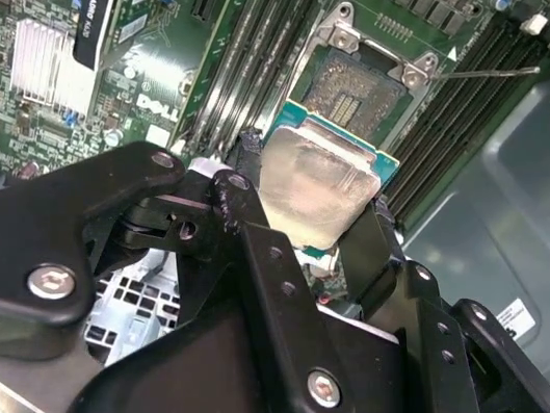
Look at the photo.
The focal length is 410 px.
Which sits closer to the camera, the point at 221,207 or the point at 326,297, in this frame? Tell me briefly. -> I'd say the point at 221,207.
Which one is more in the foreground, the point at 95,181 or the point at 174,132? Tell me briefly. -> It's the point at 95,181.
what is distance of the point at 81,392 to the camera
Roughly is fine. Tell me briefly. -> Around 0.06 m.
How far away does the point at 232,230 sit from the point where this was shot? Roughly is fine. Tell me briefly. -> Depth: 0.09 m.
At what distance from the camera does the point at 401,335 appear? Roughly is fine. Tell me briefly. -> Estimated at 0.09 m.
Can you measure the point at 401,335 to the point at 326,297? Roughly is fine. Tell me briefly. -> About 0.24 m apart.
